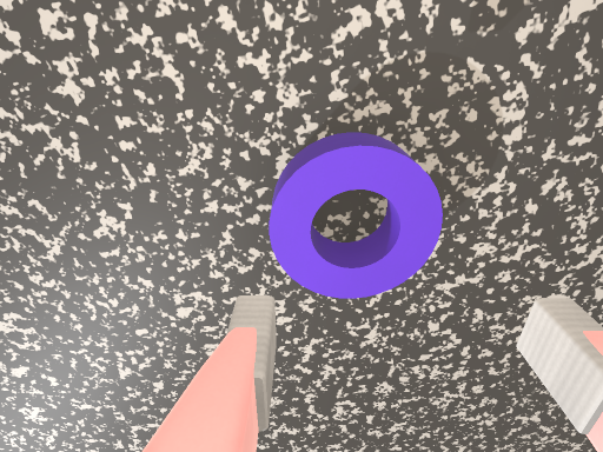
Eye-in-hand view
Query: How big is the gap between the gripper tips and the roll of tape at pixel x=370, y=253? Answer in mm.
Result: roughly 45 millimeters
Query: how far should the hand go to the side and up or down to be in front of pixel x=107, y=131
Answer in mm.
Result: 96 millimeters left, 39 millimeters up
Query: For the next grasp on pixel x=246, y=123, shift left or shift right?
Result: left
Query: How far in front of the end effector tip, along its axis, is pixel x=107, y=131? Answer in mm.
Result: roughly 54 millimeters
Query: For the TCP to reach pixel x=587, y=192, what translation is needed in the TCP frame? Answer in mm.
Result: 88 millimeters right, 14 millimeters up, 59 millimeters forward
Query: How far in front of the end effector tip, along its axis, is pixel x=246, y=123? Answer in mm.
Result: roughly 55 millimeters
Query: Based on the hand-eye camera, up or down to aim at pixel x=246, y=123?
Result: up
